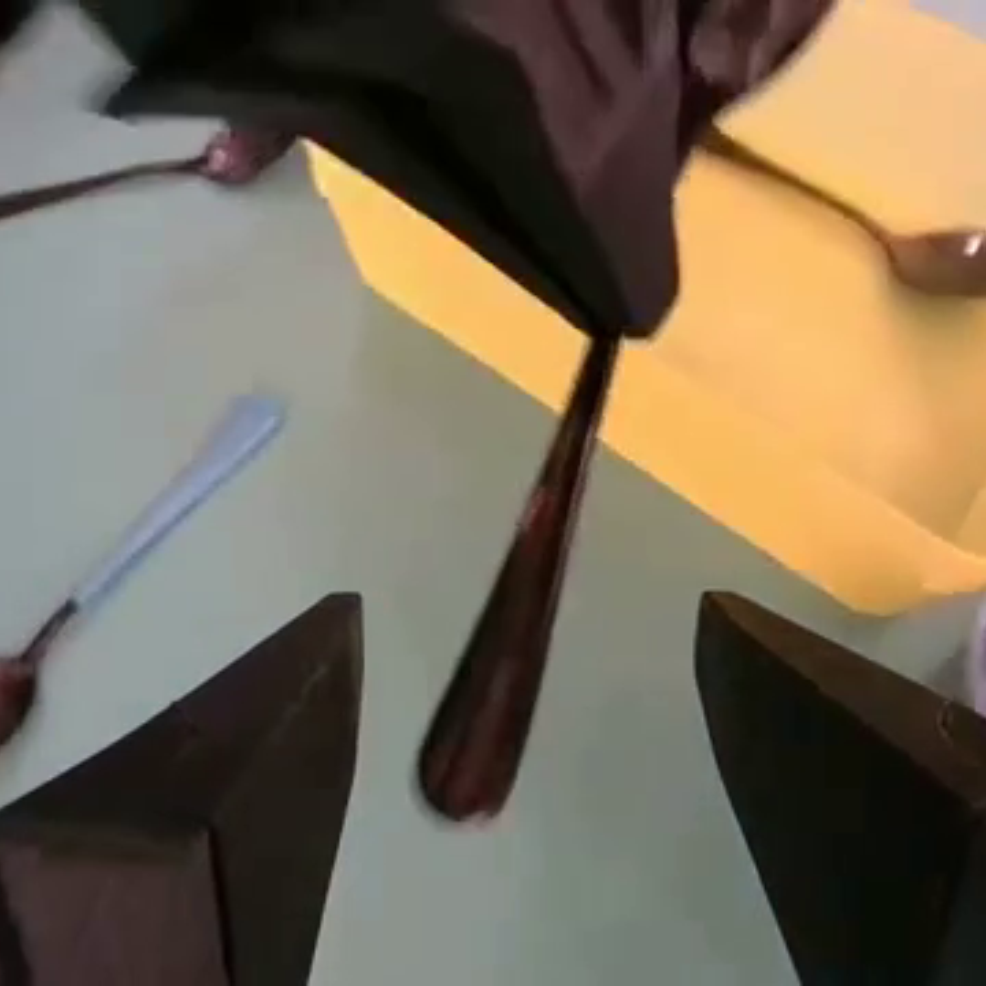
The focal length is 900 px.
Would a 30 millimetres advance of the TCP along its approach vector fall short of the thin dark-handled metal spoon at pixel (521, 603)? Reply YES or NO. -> NO.
